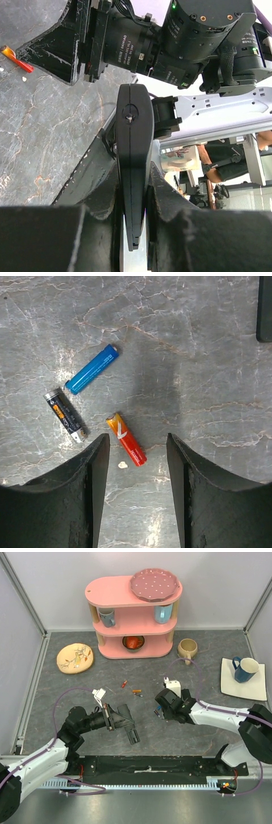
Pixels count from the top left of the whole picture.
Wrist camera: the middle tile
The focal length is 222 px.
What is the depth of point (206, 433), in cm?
17.0
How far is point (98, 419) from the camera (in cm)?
16.7
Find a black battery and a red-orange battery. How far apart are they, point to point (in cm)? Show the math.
Black battery: at (64, 416), depth ≈ 15.6 cm
Red-orange battery: at (125, 439), depth ≈ 16.2 cm
Difference across the image ≈ 4.6 cm
Depth difference = 16.2 - 15.6 = 0.6 cm
Straight-line distance = √(difference across the image² + depth difference²) = √(4.6² + 0.6²) = 4.6 cm
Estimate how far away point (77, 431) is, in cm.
16.0
